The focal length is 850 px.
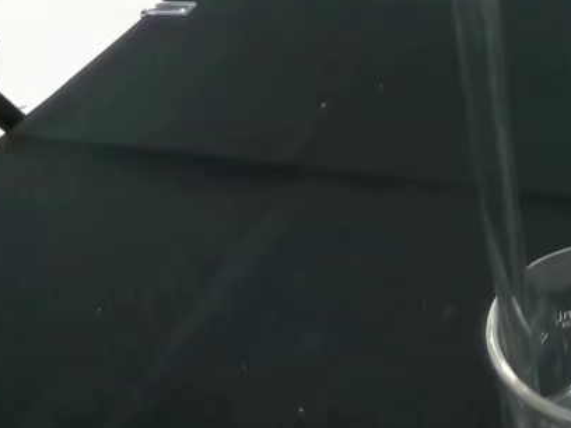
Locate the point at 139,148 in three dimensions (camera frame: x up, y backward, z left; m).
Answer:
(0.042, -0.555, 0.094)

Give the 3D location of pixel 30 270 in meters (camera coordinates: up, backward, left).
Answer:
(-0.032, -0.480, 0.141)

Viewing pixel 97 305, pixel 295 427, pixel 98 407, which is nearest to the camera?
pixel 295 427

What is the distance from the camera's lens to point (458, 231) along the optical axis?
16.56 inches

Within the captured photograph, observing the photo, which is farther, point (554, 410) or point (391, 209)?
point (391, 209)

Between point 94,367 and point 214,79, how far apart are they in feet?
0.860

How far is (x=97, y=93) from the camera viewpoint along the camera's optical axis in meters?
0.631

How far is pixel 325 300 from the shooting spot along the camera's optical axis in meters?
0.406

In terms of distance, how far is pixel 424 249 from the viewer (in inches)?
16.37

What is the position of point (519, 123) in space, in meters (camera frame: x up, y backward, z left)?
(0.051, -0.478, -0.132)

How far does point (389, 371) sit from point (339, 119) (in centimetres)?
20.7

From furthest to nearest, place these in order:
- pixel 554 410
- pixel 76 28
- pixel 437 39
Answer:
pixel 76 28, pixel 437 39, pixel 554 410

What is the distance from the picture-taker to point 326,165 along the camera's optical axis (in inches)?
19.32

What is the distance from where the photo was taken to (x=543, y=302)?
10.06 inches

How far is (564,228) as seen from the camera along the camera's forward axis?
404 millimetres

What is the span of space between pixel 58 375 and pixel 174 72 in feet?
0.932

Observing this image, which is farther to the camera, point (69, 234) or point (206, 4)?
point (206, 4)

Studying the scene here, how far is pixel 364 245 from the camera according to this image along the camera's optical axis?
1.409 ft

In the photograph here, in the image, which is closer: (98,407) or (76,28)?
(98,407)

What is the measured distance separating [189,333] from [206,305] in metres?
0.018

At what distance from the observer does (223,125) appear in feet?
1.817

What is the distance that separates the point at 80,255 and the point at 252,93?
6.67 inches

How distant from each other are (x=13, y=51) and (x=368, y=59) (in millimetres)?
2216
